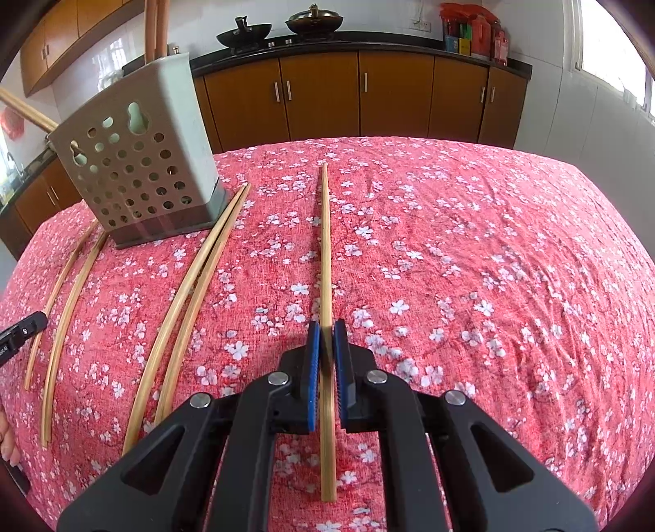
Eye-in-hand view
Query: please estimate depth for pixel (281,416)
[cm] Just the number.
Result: 6.3
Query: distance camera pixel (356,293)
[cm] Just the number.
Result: 14.8
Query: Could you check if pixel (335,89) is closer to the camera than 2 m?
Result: yes
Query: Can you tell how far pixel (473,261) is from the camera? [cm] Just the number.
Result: 15.8
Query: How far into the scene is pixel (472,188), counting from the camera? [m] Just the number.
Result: 0.220
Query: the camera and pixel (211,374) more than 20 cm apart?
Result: no
